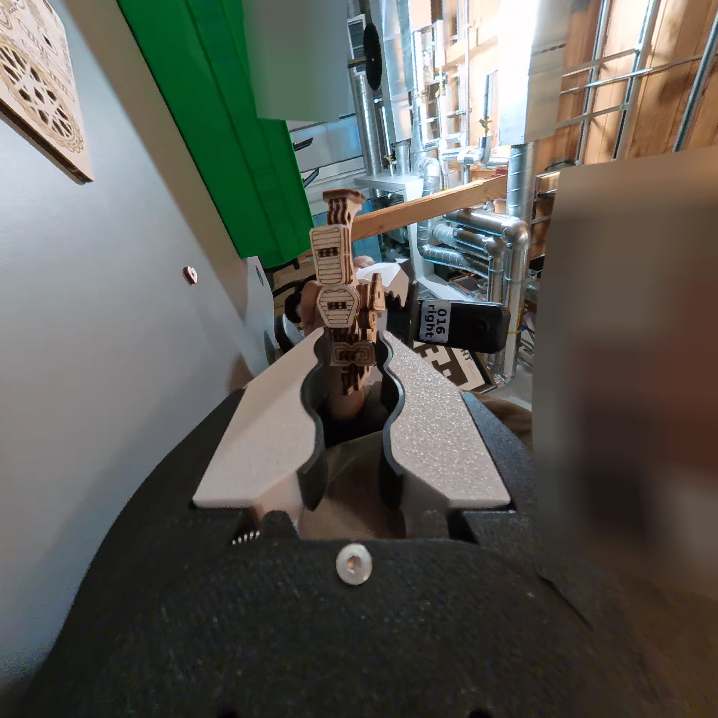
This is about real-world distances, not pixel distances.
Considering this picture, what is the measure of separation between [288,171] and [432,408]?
343mm

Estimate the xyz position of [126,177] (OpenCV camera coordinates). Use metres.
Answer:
(-0.121, -0.095, 0.157)

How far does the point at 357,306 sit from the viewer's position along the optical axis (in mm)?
132

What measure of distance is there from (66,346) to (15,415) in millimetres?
26

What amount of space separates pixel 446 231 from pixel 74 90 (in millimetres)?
3845

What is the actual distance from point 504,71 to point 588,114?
72.1 centimetres

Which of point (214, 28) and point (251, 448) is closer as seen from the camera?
point (251, 448)

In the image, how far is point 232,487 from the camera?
66 millimetres

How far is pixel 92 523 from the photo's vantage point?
0.255 feet

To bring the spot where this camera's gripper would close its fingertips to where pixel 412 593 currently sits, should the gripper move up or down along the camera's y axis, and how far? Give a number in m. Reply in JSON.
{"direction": "down", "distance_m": 0.051}

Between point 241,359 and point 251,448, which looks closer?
point 251,448

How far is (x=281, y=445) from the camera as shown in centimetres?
7.6

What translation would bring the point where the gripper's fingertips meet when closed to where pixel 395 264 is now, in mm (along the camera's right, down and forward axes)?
(24, -48, 47)

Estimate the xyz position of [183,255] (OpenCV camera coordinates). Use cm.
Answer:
(-11.7, -6.9, 20.0)

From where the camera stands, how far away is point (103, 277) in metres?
0.113

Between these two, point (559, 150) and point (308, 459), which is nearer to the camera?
point (308, 459)

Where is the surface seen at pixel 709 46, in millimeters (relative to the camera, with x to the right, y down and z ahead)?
(1599, -1422, 1372)

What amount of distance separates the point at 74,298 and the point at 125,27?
0.297 m

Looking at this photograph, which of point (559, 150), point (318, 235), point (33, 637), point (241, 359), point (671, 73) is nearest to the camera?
point (33, 637)

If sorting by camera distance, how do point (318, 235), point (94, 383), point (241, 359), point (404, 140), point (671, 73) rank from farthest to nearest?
point (404, 140) → point (671, 73) → point (241, 359) → point (318, 235) → point (94, 383)

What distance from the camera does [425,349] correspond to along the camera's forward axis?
88.1 cm

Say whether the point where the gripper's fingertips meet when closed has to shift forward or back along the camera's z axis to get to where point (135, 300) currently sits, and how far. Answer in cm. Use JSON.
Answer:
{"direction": "back", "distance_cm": 2.4}

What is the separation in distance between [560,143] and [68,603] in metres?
3.811

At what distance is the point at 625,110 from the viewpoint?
2.221m

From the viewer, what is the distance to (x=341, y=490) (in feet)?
1.049

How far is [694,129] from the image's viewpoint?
1.934 meters

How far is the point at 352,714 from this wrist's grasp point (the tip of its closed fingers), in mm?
130
